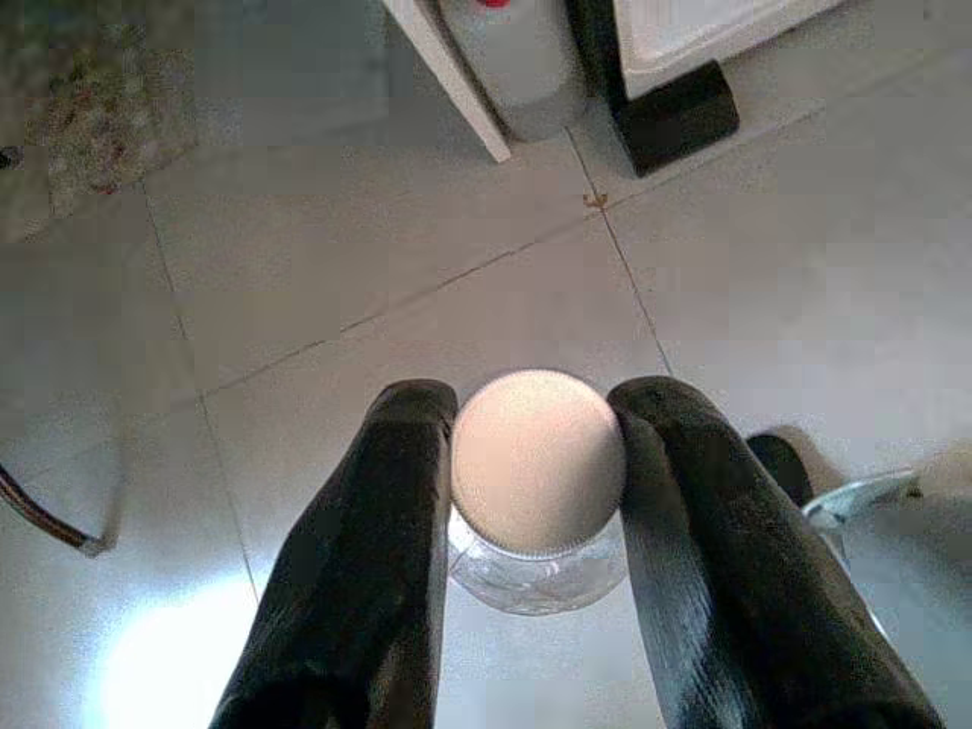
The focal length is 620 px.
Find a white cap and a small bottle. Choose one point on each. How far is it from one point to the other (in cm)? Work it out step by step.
White cap: pixel (538, 447), depth ≈ 8.9 cm
Small bottle: pixel (518, 46), depth ≈ 52.8 cm
Offset across the image ≈ 28.7 cm
Depth offset = 52.8 − 8.9 = 43.9 cm
Distance = √(offset across the image² + depth offset²) = √(28.7² + 43.9²) = 52.4 cm
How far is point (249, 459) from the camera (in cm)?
79.5
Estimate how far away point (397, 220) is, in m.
0.75
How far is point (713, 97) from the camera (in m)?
0.61
